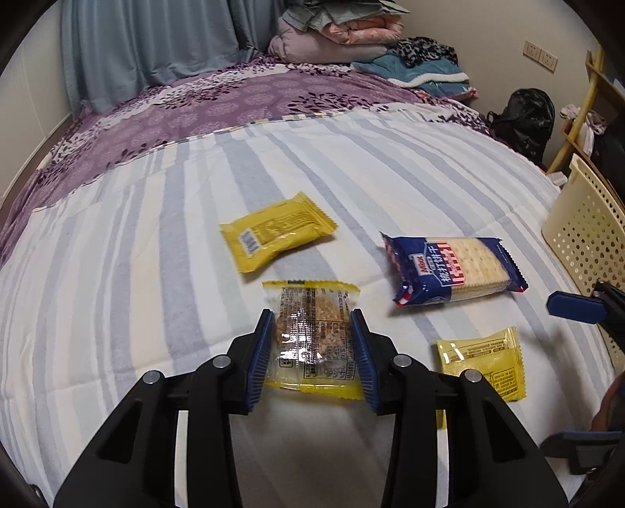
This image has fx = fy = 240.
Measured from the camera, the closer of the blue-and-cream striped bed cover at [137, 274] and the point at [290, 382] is the point at [290, 382].
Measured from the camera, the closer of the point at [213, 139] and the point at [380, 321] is the point at [380, 321].
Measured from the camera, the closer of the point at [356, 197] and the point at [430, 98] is the point at [356, 197].
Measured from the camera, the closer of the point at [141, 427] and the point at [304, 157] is the point at [141, 427].
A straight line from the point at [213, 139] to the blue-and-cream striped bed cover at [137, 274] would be 37.1 centimetres long.
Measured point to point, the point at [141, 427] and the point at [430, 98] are 112.3 centimetres apart.
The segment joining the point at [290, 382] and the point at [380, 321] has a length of 6.8 centimetres.
